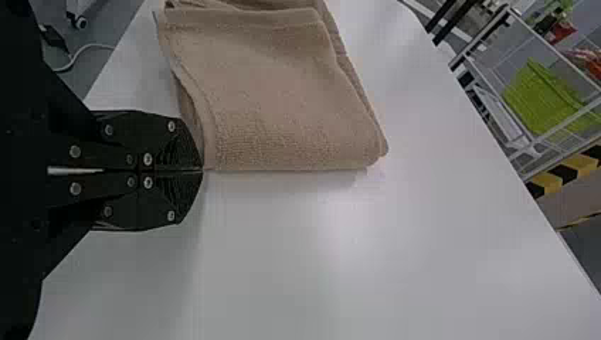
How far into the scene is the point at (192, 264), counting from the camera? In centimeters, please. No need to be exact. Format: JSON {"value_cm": 18}
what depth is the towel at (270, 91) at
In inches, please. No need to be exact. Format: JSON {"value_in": 11}
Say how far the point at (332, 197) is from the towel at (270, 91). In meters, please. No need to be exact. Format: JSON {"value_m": 0.11}
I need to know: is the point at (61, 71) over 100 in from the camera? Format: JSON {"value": false}
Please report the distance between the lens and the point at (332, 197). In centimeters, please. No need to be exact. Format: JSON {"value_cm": 26}
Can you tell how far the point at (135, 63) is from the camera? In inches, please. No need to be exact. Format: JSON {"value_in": 10}
